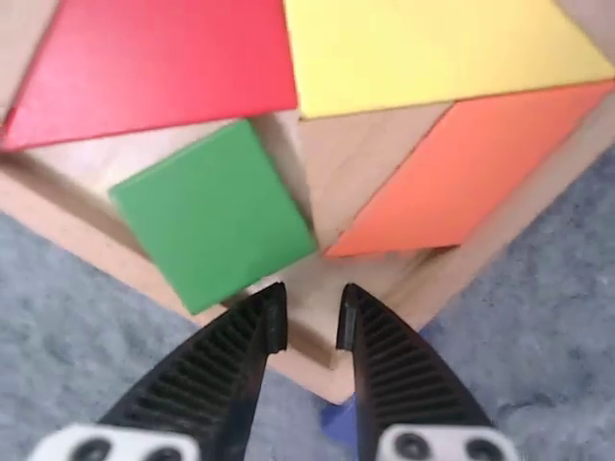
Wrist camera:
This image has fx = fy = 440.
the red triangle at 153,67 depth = 10.7 centimeters
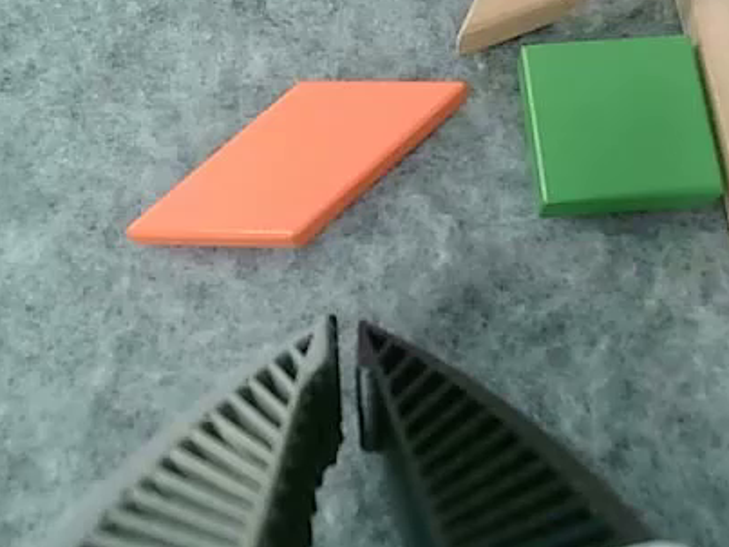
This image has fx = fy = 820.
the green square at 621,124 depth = 15.1 centimeters
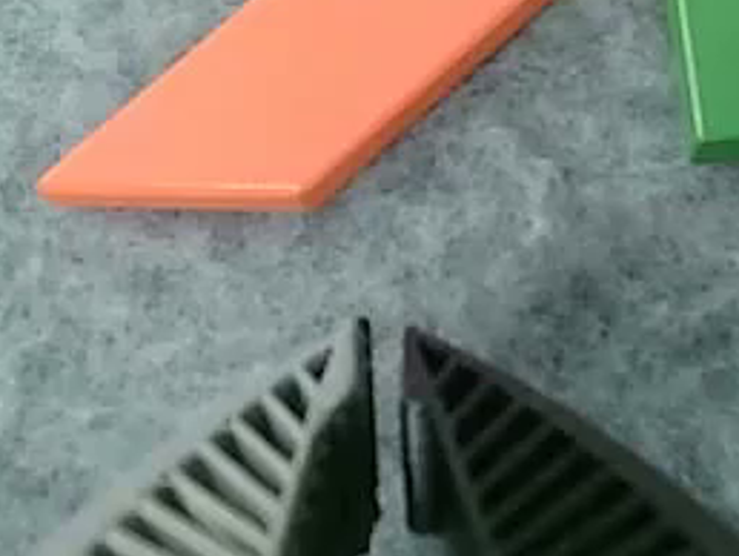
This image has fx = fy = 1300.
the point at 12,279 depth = 16.2 centimeters
